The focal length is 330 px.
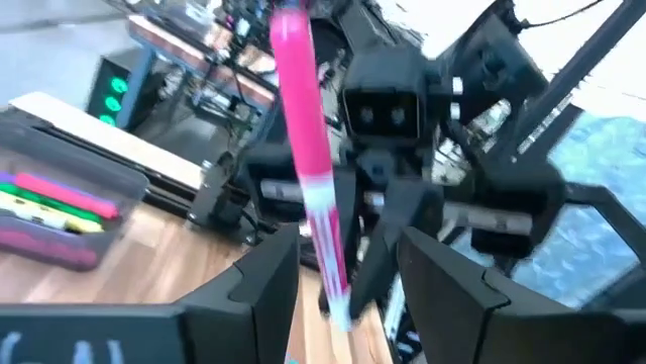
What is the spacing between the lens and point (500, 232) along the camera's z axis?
7.66 inches

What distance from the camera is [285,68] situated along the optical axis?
0.101 m

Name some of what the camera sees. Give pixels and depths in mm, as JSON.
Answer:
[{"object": "pink marker", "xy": [307, 152], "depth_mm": 112}]

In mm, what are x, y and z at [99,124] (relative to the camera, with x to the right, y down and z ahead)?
(-447, -119, 640)

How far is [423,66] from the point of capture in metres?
0.188

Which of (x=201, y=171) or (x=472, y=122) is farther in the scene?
(x=201, y=171)

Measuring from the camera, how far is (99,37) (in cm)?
289.8

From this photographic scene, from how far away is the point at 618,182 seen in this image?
1794mm

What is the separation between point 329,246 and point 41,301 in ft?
1.315

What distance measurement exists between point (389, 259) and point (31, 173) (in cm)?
54.6

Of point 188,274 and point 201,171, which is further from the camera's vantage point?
point 201,171

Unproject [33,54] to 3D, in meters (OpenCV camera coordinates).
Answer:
(-1.942, -0.871, 2.157)

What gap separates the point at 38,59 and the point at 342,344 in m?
2.734

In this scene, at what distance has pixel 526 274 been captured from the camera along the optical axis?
2.158 metres

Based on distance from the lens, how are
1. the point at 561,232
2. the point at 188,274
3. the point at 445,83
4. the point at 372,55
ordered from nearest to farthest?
the point at 372,55 < the point at 445,83 < the point at 188,274 < the point at 561,232

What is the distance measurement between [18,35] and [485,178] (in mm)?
3149

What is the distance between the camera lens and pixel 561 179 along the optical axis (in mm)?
165

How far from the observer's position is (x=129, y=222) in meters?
0.508
